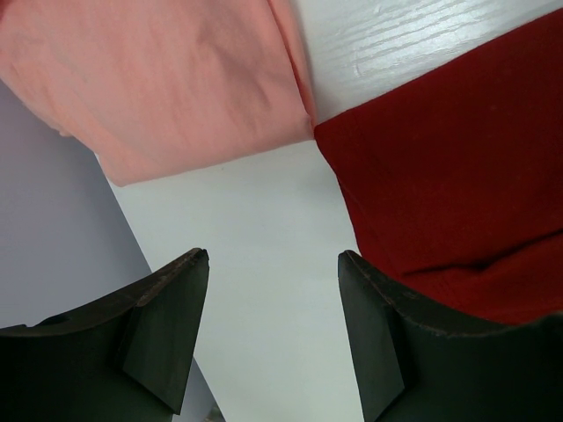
Prompt: My fingers vs the pink cloth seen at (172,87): how far apart, left to right? (in inches) Leave out the unit. Count right as positive.
Response: -2

Prompt: How far to go forward till I'm level with the pink cloth? (in inches) Leave out the unit.
Response: 4

